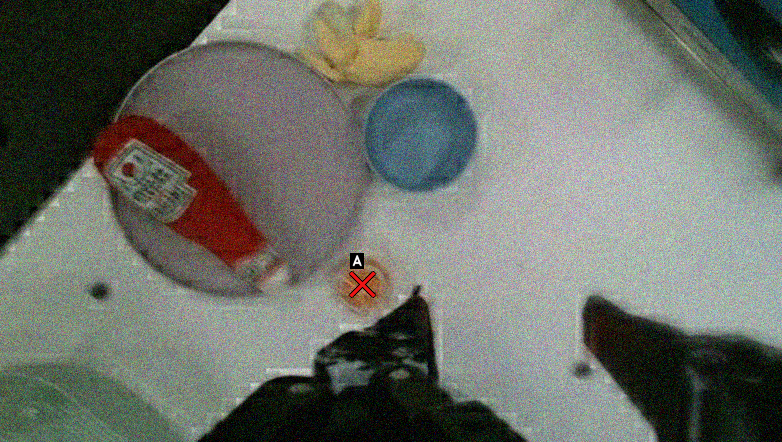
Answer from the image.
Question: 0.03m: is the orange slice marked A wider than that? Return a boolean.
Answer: true

